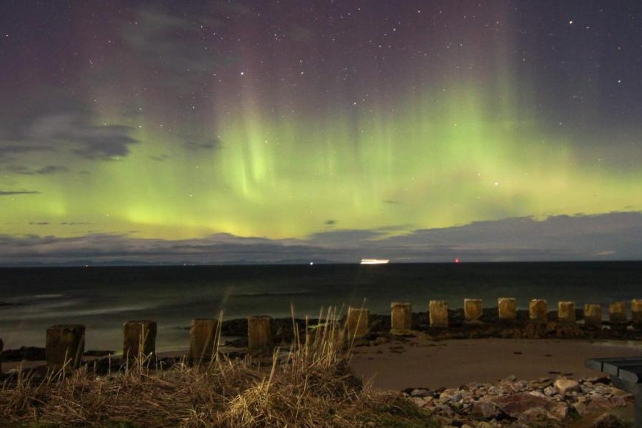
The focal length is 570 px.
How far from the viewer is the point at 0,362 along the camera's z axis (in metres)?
9.09

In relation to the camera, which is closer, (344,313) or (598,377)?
(598,377)

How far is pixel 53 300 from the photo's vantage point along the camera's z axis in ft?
145

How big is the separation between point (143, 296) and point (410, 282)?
3202 cm

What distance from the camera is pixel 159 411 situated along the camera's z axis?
5.37 metres

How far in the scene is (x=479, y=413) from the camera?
6.30 metres

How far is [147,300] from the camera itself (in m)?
42.1

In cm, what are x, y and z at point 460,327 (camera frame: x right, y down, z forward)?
(422, 343, 1716)

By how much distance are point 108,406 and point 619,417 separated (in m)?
4.71

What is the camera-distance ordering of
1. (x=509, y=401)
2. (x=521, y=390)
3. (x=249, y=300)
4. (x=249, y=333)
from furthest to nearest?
(x=249, y=300)
(x=249, y=333)
(x=521, y=390)
(x=509, y=401)

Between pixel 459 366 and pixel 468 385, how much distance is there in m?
2.47

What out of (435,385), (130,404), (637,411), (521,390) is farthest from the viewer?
(435,385)

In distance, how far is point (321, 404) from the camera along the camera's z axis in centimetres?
522

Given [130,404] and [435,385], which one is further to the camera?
[435,385]

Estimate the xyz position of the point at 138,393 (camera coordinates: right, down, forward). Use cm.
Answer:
(-177, 175, 575)

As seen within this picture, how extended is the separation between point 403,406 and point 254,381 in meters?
1.53

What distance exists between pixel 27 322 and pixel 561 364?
27.2 meters

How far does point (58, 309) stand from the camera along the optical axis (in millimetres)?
36920

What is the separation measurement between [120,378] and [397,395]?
284cm

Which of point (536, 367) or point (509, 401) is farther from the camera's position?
point (536, 367)

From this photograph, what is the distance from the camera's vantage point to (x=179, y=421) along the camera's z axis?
5208mm

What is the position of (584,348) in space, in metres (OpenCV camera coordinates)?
(6.21, 3.18, 13.25)

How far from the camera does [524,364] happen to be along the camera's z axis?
11.3m
